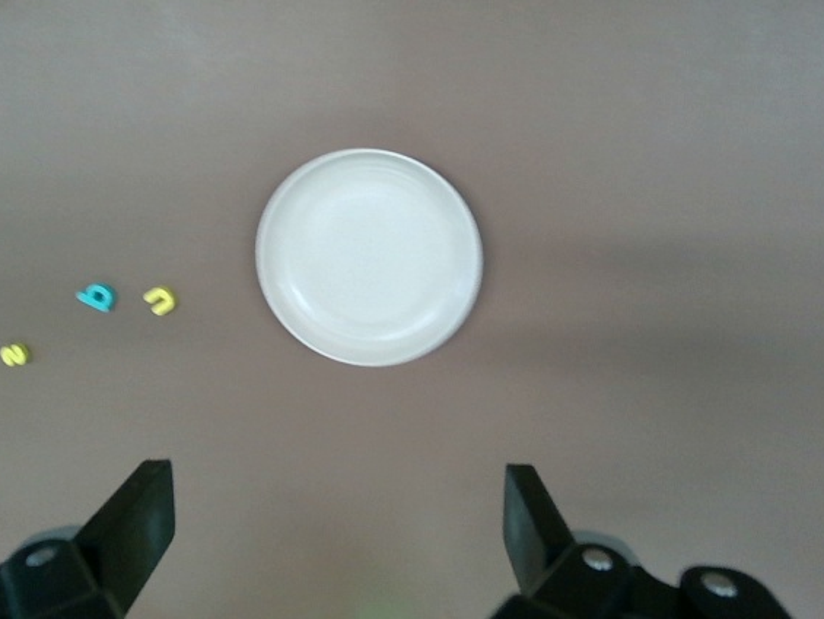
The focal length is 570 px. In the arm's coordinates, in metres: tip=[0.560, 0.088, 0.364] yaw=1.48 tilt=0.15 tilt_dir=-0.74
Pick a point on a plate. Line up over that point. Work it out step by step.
Plate: at (369, 243)
Going straight down, the gripper lands at: (400, 244)
Gap right in the image: about -0.028 m
Gap up in the image: about 0.001 m
Image right, in the arm's axes = (cos(yaw), sin(yaw)) = (cos(1.48), sin(1.48)) = (0.091, 0.996)
Image up, in the arm's axes = (-sin(yaw), cos(yaw)) = (-0.996, 0.091)
Move = gap right * image right + gap up * image up = -0.028 * (0.091, 0.996) + 0.001 * (-0.996, 0.091) = (-0.004, -0.028) m
Target = tip + move = (0.560, 0.088) + (-0.004, -0.028) = (0.556, 0.060) m
Length of the move = sqrt((-0.004)^2 + (-0.028)^2) = 0.028 m
Lined up already (within 0.02 m)? 0.028 >= 0.02, so no
